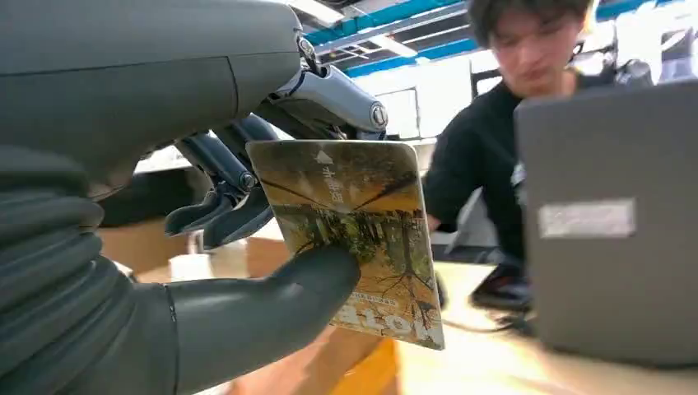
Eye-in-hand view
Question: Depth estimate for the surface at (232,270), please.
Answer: Depth: 79.4 cm.

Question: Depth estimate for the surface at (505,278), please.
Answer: Depth: 52.4 cm.

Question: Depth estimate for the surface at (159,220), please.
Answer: Depth: 87.1 cm.

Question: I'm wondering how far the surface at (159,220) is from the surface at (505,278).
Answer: Close to 79.4 cm.

